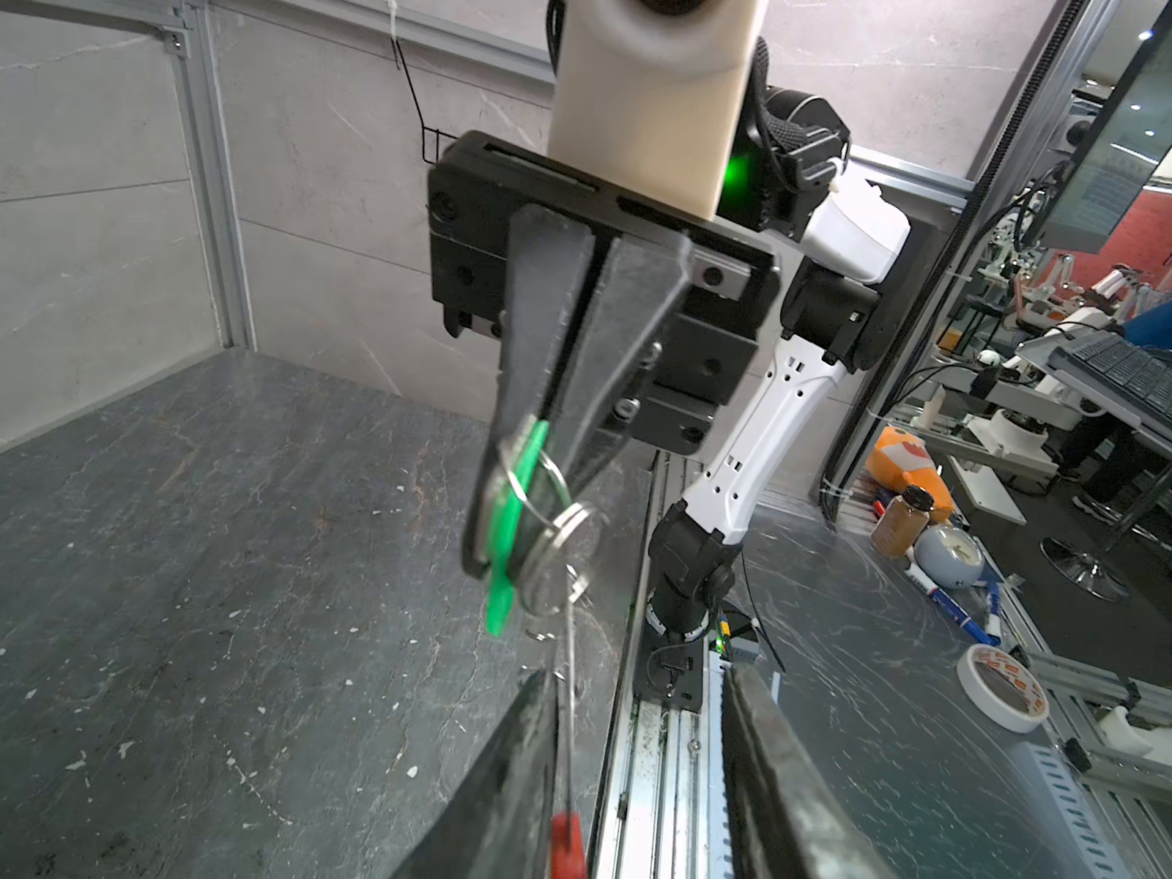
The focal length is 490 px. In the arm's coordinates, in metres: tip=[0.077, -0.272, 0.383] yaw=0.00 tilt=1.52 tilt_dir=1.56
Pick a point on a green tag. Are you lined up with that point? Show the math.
Green tag: at (499, 605)
Spot straight below the gripper: below the picture
Offset right in the picture ≈ -0.029 m
Offset up in the picture ≈ 0.013 m
Picture right, in the arm's axes = (cos(yaw), sin(yaw)) = (cos(0.00), sin(0.00)) = (1.000, 0.000)
Picture up, in the arm's axes = (-sin(yaw), cos(yaw)) = (0.000, 1.000)
Move = offset right × picture right + offset up × picture up = -0.029 × (1.000, 0.000) + 0.013 × (0.000, 1.000) = (-0.029, 0.013) m
New position = tip + move = (0.077, -0.272) + (-0.029, 0.013) = (0.048, -0.259) m
Distance to move = √((-0.029)² + 0.013²) = 0.032 m
Lined up (within 0.02 m)? 0.032 ≥ 0.02, so no
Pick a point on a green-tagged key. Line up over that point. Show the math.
Green-tagged key: at (509, 546)
Spot straight below the gripper: below the picture
Offset right in the picture ≈ -0.029 m
Offset up in the picture ≈ 0.013 m
Picture right, in the arm's axes = (cos(yaw), sin(yaw)) = (cos(0.00), sin(0.00)) = (1.000, 0.000)
Picture up, in the arm's axes = (-sin(yaw), cos(yaw)) = (0.000, 1.000)
Move = offset right × picture right + offset up × picture up = -0.029 × (1.000, 0.000) + 0.013 × (0.000, 1.000) = (-0.029, 0.013) m
New position = tip + move = (0.077, -0.272) + (-0.029, 0.013) = (0.048, -0.259) m
Distance to move = √((-0.029)² + 0.013²) = 0.032 m
Lined up to begin with (within 0.02 m)? 0.032 ≥ 0.02, so no
